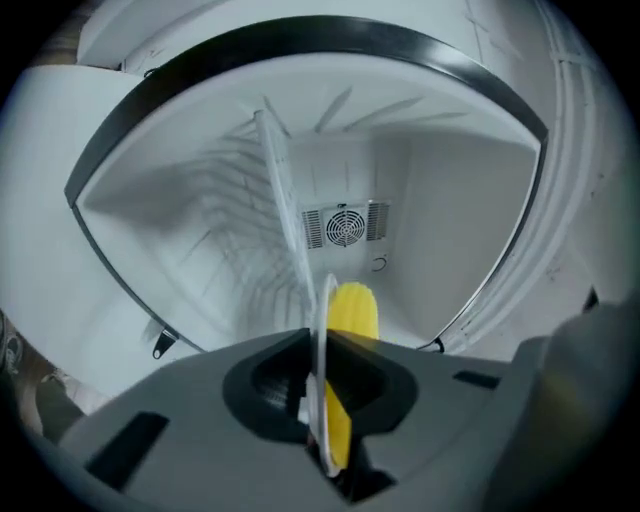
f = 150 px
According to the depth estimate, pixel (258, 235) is 0.30 m from the camera.
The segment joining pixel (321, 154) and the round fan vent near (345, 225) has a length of 0.14 m.
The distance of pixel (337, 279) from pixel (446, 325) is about 0.27 m.
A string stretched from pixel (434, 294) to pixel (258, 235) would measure 0.36 m.
